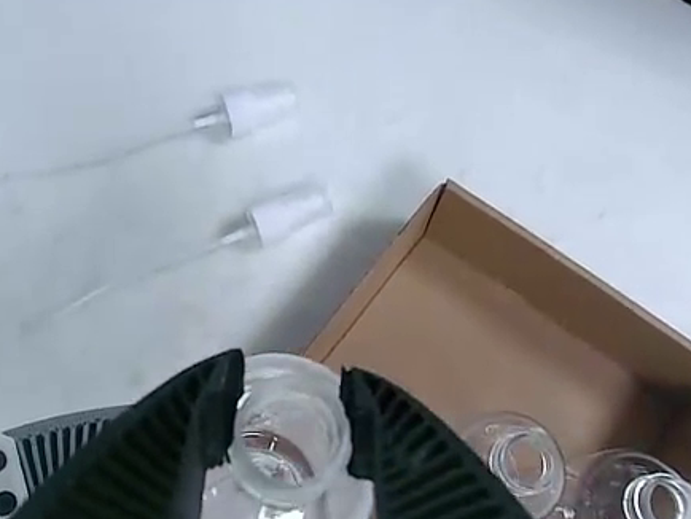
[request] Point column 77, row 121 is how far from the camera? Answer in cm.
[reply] 39.2 cm, roughly.
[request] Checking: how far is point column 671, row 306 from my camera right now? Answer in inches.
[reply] Depth: 14.9 in.
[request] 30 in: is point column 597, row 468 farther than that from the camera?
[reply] No
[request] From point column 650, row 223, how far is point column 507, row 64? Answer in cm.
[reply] Estimated: 12.0 cm.
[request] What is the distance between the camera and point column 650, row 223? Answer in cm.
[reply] 39.3 cm from the camera.
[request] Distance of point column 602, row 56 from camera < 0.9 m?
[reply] Yes
